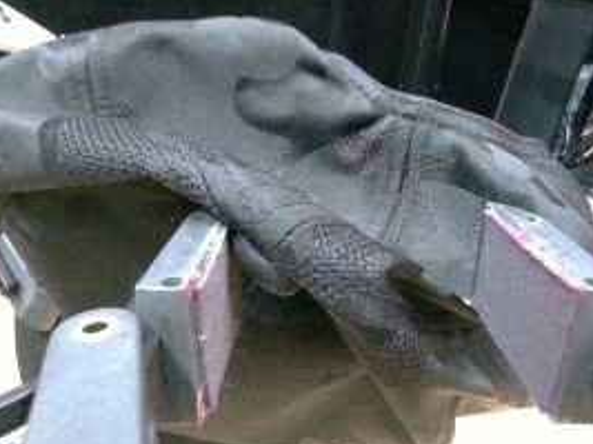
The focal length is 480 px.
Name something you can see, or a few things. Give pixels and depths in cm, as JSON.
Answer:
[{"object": "cap", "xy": [296, 147], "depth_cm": 14.4}]

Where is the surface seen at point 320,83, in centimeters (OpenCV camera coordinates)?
(0.8, -4.3, 14.8)

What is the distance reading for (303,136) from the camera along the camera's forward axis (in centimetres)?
14.3

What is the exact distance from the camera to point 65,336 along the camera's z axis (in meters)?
0.070

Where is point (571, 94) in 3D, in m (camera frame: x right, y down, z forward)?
(0.856, -0.397, 1.449)

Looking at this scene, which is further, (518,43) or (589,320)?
(518,43)

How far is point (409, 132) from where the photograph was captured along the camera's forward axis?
0.148 meters

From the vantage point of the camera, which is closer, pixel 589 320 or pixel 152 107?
pixel 589 320

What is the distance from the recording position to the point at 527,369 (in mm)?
85

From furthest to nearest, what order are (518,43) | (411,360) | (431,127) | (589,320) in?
(518,43)
(431,127)
(411,360)
(589,320)

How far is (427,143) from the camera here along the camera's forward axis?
0.145 meters

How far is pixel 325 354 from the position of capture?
0.123m

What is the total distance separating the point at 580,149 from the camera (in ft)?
5.097

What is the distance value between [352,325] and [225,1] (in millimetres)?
1164

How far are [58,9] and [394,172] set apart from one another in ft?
3.345

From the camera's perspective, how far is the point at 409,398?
110 millimetres

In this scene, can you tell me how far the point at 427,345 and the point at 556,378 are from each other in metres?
0.033
